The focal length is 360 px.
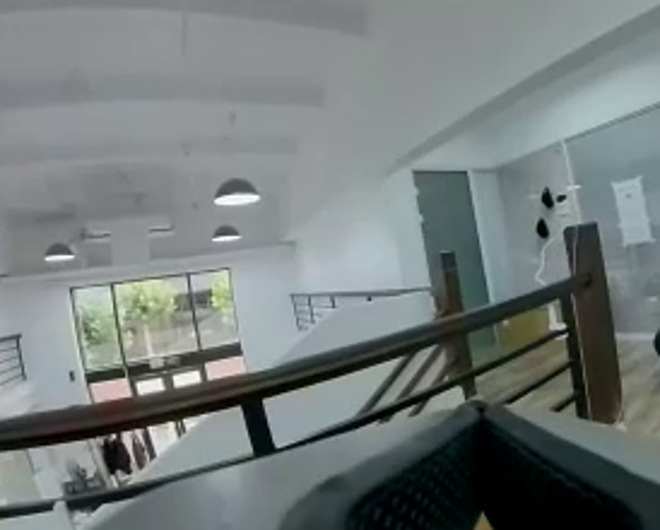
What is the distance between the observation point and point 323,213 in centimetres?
595.5

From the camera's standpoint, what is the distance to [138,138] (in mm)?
5357

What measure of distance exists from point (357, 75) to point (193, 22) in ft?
5.836

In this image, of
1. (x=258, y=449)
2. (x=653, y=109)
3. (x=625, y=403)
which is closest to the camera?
(x=258, y=449)

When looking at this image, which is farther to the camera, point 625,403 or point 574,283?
point 625,403

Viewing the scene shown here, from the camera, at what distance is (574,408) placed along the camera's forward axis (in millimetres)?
1612

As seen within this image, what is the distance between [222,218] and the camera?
23.404 ft

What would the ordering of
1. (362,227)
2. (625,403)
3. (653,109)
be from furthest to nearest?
1. (362,227)
2. (653,109)
3. (625,403)

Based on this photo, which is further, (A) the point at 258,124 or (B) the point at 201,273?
(B) the point at 201,273

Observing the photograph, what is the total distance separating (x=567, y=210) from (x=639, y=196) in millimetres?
965

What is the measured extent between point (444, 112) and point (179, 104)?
11.970 feet

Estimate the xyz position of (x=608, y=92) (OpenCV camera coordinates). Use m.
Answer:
(2.803, -1.857, 2.812)

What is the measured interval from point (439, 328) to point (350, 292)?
4214 mm

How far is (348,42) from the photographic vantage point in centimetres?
372.2

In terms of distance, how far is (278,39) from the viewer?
370.9 centimetres

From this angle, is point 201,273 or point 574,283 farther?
point 201,273

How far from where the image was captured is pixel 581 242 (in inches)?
64.08

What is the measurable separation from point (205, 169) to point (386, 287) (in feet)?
13.573

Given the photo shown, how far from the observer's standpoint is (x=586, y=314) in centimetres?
158.5

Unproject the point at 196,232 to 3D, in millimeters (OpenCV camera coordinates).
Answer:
(-2437, -555, 6970)

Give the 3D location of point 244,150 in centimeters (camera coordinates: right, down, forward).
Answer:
(-142.9, -179.2, 600.9)

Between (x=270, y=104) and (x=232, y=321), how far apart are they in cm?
422.6

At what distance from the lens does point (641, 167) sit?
8.667 feet
